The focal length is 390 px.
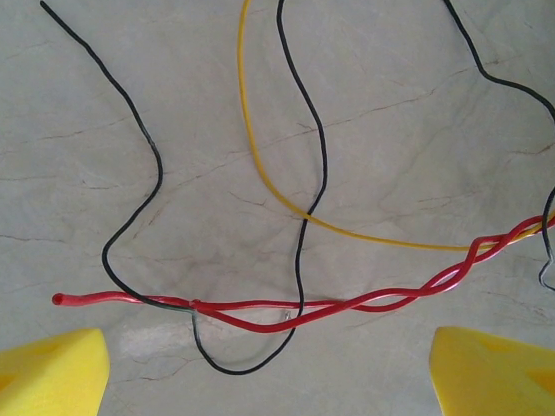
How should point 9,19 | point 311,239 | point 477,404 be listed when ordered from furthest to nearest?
point 311,239 → point 9,19 → point 477,404

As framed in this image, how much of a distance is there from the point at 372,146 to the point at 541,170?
0.315ft

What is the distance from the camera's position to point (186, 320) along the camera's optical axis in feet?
0.578

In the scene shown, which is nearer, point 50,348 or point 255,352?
point 50,348

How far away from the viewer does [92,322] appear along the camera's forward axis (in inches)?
6.57

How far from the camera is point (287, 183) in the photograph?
0.175m

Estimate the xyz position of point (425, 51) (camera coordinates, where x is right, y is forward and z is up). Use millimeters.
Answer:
(67, 177, 71)

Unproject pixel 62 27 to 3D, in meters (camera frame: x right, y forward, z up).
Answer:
(-0.081, 0.143, 0.068)

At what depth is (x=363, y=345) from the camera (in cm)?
20.0

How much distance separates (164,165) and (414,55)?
121mm

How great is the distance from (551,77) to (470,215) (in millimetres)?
78

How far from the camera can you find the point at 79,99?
0.488 feet

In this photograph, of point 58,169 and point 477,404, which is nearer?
point 477,404

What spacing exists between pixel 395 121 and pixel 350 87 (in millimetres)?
27

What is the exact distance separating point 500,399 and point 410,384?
0.517 feet

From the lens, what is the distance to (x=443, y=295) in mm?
205

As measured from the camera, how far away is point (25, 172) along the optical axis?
149 mm

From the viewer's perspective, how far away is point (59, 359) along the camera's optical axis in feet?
0.243

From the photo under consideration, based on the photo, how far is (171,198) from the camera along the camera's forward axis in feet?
0.539

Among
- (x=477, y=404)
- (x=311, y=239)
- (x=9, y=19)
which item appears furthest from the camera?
(x=311, y=239)

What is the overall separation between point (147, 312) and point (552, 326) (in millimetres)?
221

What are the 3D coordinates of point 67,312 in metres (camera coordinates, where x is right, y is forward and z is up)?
(-0.089, 0.164, -0.044)
